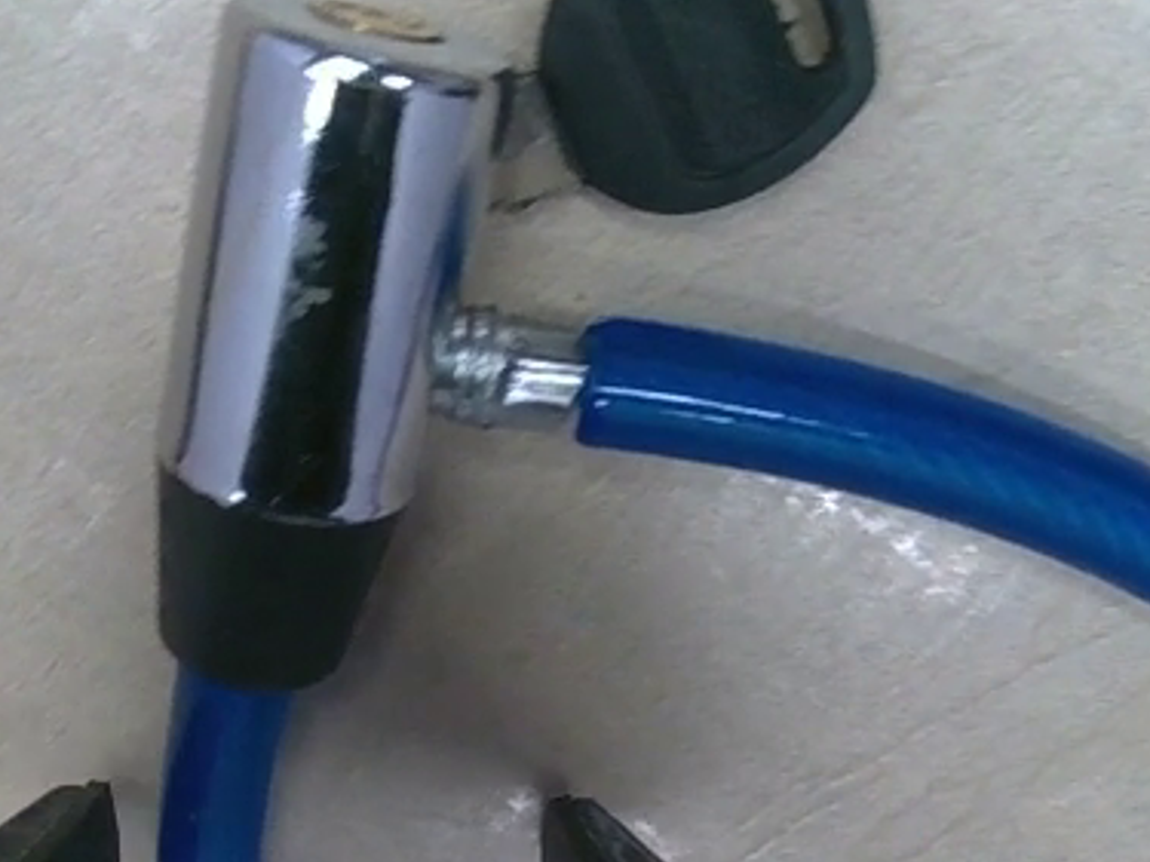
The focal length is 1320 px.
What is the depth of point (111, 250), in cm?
13.3
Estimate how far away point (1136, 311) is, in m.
0.128
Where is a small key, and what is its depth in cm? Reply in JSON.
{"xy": [697, 84], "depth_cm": 11.7}
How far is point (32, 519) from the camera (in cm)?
14.4
